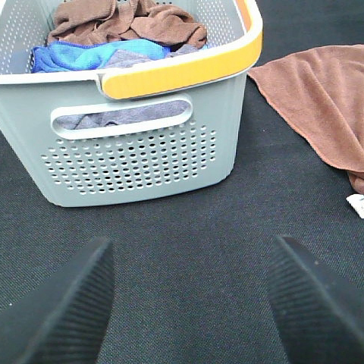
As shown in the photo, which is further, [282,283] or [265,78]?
[265,78]

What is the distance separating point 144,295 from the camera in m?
0.368

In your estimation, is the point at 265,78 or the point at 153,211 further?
the point at 265,78

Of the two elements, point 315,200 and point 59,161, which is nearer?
point 59,161

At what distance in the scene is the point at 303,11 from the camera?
0.686 metres

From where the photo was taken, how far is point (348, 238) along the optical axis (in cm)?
39.5

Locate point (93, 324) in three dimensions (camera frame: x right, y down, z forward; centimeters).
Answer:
(-2.3, 3.7, 10.1)

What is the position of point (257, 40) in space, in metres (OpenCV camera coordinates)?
(0.063, -0.118, 0.307)

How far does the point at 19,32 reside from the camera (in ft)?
1.553

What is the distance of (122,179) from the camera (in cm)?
39.1

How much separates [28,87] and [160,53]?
0.251 metres

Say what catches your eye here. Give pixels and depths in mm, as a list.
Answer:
- bunched brown cloth (131, 21): 544 mm
- blue cloth (88, 55): 463 mm
- grey cloth (134, 57): 468 mm

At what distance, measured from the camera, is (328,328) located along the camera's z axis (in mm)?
78

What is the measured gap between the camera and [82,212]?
432mm

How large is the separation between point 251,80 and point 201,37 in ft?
0.325

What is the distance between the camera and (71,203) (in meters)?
0.419

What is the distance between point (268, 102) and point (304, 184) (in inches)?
5.90

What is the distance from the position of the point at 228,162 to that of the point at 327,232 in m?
0.130
